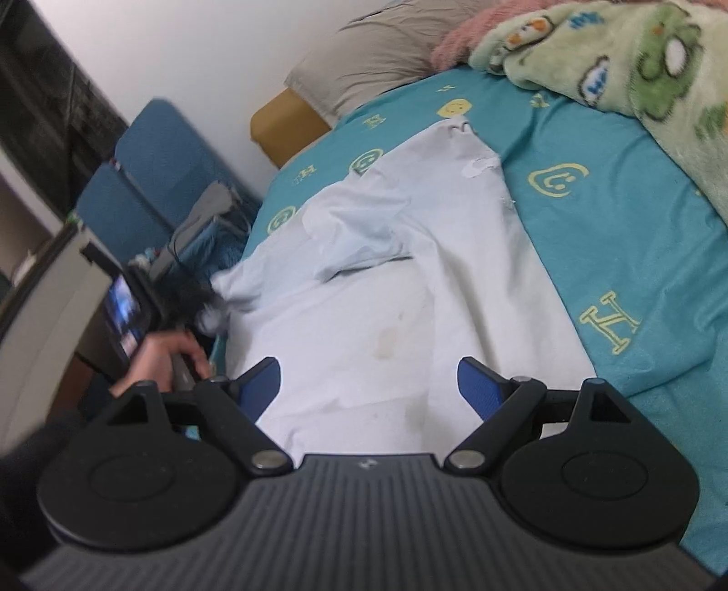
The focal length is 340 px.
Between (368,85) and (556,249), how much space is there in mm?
743

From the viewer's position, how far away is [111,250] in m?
1.26

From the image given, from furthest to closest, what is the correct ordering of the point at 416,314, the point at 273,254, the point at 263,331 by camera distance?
the point at 273,254, the point at 263,331, the point at 416,314

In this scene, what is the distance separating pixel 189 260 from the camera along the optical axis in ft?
3.12

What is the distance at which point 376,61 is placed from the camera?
77.9 cm

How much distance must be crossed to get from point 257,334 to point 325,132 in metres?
0.77

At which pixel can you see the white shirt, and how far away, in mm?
[364, 318], 316 mm

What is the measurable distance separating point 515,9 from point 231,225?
0.97 metres

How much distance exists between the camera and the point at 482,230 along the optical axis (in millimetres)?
281

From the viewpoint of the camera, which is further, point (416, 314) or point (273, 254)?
point (273, 254)

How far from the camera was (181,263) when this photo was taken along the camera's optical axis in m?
0.95

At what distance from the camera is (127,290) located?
0.32m

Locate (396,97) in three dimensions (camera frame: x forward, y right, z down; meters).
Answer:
(0.751, 0.066, -0.458)

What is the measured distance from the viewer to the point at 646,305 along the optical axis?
0.19 m

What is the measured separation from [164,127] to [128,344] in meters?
1.11

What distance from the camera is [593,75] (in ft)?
1.07

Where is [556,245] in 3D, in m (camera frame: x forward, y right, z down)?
(0.273, 0.168, -0.034)

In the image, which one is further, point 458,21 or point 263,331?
point 458,21
